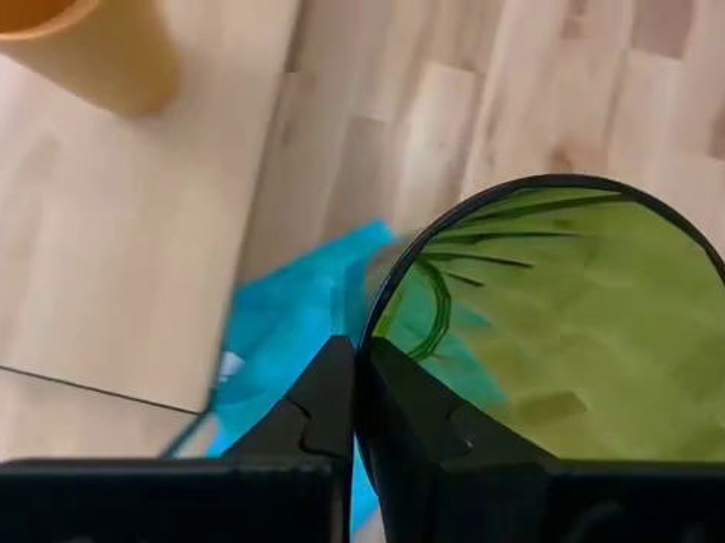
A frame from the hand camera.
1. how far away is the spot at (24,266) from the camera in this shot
The camera is 27.3 centimeters from the spot at (24,266).
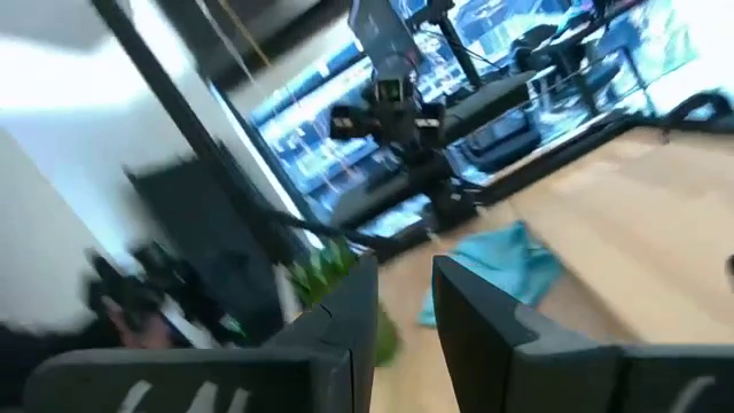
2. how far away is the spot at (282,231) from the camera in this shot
The camera is 83.5 centimeters from the spot at (282,231).
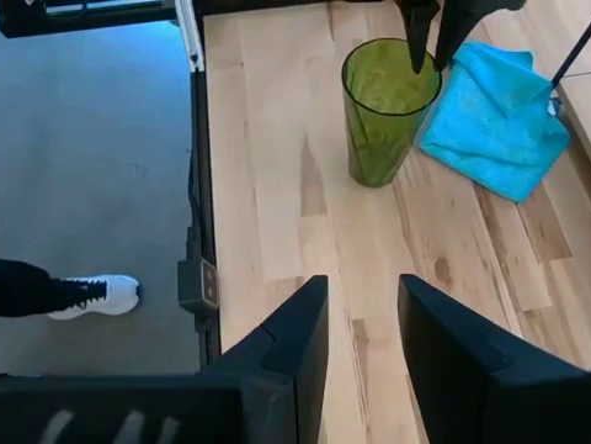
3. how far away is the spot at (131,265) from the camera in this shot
The camera is 143.6 centimeters from the spot at (131,265).
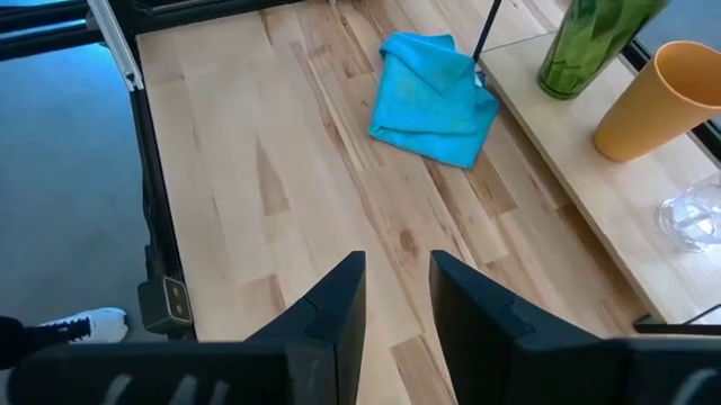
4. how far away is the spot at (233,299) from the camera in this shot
The camera is 40.1 centimeters from the spot at (233,299).
